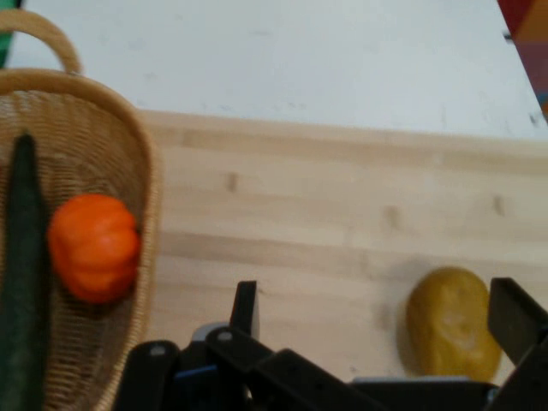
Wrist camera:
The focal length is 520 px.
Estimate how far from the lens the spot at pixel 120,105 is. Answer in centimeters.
44.5
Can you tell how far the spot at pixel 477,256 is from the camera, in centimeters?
45.2
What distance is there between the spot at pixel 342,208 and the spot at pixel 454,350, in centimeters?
16.5
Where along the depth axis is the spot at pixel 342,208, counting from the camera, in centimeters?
47.9
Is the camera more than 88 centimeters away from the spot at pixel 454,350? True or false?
false
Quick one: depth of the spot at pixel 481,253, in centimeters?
45.3
